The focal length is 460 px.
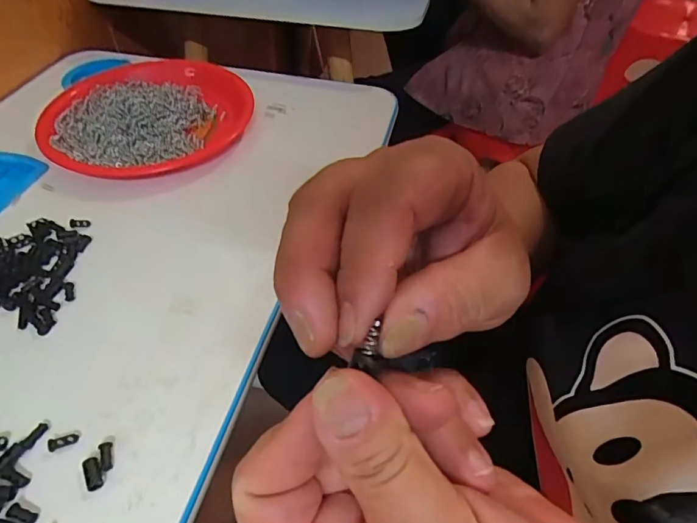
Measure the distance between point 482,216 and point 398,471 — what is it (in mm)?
85

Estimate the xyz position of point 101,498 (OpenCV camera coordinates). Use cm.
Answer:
(-14.8, 14.2, 27.5)

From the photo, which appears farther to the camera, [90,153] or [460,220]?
[90,153]

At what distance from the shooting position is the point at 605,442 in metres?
0.223

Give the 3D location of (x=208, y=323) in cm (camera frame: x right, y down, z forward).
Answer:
(-10.8, 4.8, 35.3)

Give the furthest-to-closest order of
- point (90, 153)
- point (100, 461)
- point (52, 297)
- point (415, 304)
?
point (90, 153)
point (52, 297)
point (100, 461)
point (415, 304)

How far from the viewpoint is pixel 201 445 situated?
29.4 centimetres

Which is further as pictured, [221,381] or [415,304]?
[221,381]

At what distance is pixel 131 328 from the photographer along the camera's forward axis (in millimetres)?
355

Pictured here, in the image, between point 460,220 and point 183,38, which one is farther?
point 183,38

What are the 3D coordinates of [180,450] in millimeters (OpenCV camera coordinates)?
(-108, 121, 294)

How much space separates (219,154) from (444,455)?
42.5 centimetres

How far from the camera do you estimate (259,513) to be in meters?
0.126

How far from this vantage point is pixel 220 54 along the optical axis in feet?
2.403

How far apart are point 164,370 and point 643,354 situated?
298mm

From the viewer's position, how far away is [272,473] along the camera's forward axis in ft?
0.414

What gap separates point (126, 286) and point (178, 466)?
0.162 m

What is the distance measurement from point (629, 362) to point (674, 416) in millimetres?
33

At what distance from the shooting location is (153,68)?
0.600 metres

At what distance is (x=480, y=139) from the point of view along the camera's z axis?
0.946m

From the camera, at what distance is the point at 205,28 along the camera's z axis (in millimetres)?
667

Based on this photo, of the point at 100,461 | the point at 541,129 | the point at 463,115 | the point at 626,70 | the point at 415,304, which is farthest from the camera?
the point at 626,70

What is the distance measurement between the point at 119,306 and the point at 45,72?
451 mm
